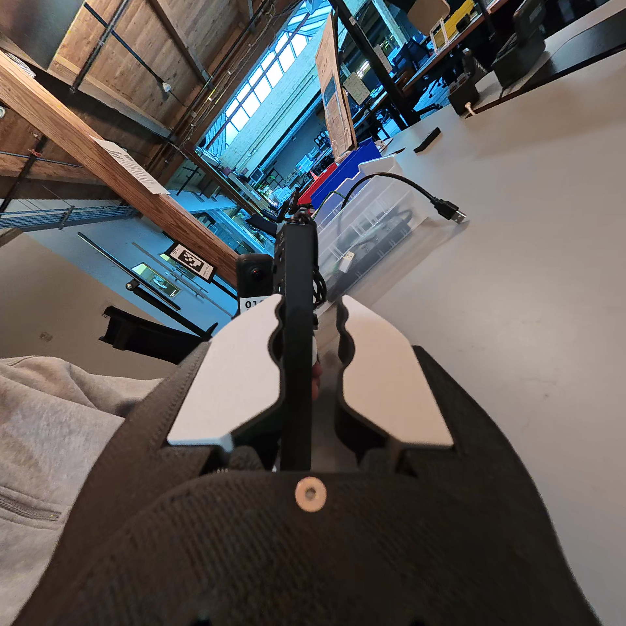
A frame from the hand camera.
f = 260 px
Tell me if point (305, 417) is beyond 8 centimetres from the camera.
yes
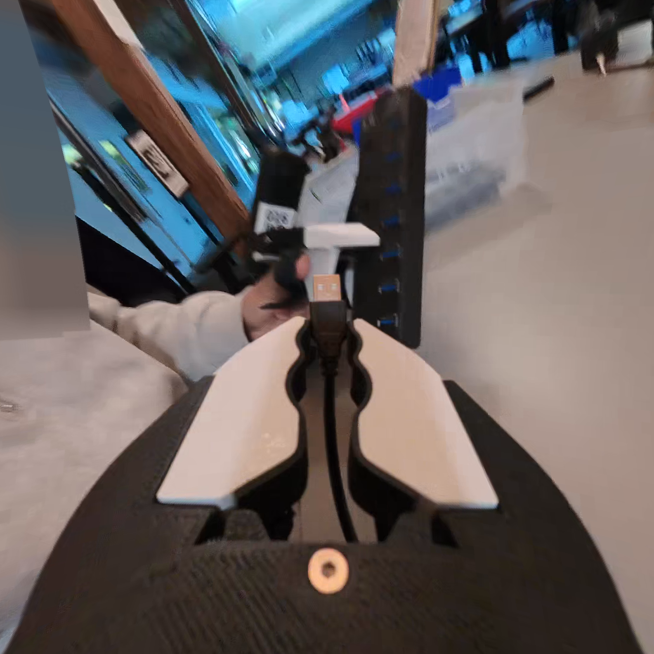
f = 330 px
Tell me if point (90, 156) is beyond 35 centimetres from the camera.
yes
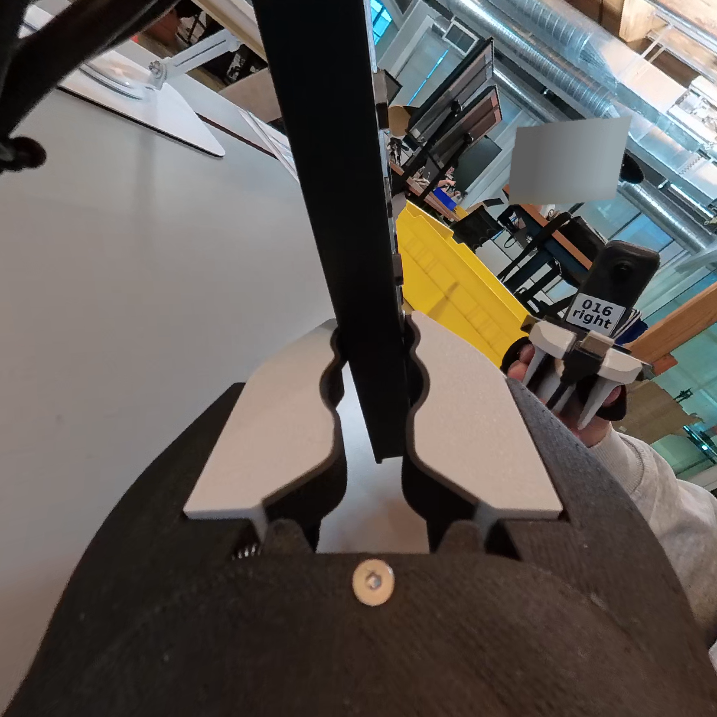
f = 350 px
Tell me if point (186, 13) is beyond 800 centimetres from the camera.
no
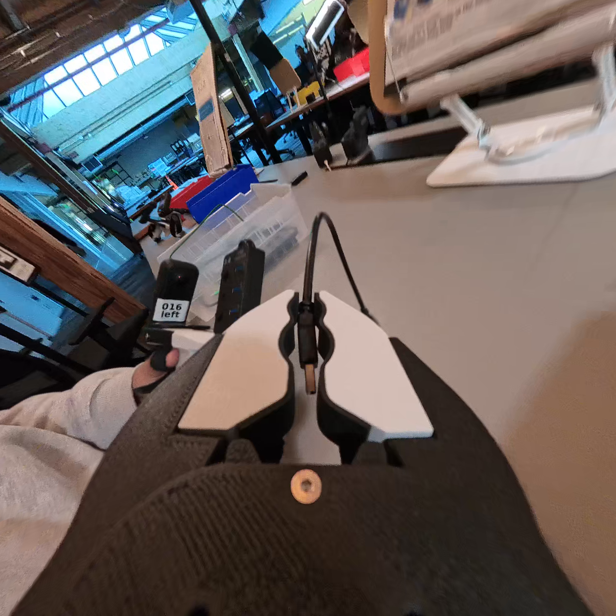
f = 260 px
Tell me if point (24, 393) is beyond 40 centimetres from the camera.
yes
